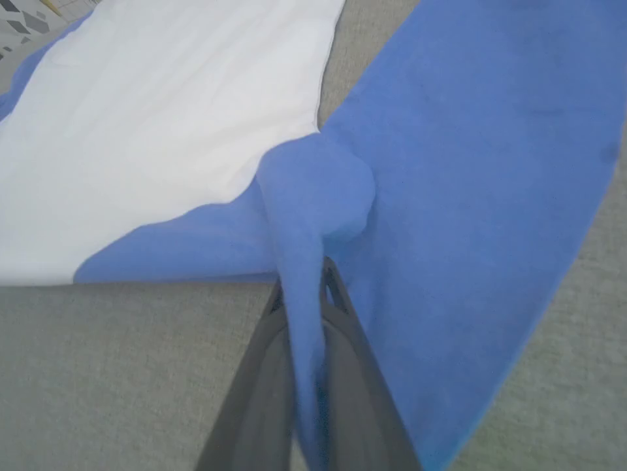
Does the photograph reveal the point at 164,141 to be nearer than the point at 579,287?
No

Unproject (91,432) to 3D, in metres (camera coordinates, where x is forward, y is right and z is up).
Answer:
(0.145, -0.105, -0.093)

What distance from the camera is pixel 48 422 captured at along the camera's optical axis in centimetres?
15.5

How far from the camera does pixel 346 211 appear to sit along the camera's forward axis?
12.1 centimetres

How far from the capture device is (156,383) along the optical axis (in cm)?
14.1

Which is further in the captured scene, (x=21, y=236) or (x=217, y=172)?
(x=21, y=236)

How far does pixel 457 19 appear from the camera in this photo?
152 millimetres

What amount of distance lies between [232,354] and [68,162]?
0.189 m

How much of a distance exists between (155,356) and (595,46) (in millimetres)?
226

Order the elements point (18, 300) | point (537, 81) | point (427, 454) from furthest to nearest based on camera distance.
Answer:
1. point (18, 300)
2. point (537, 81)
3. point (427, 454)

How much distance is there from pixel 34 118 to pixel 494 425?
1.209 ft

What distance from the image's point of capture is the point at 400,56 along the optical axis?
155 millimetres

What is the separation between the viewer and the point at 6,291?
201 mm

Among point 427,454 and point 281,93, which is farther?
point 281,93

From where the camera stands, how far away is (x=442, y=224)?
11.8cm

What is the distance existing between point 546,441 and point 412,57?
15.6 centimetres

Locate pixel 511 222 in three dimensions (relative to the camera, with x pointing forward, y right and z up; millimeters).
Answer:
(112, 67, 4)

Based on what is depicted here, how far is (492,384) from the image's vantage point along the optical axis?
0.323ft

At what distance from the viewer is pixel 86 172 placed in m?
0.202

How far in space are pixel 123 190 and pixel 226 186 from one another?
7.1 centimetres

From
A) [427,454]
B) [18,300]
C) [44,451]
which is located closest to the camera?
[427,454]

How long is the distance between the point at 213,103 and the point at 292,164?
0.295 ft

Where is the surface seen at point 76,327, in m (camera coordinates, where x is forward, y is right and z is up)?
(0.168, -0.130, -0.050)
